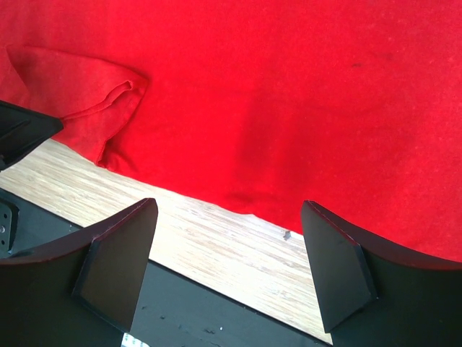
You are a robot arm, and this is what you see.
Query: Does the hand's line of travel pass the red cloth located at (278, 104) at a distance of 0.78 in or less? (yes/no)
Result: no
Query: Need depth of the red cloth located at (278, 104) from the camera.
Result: 9.8 in
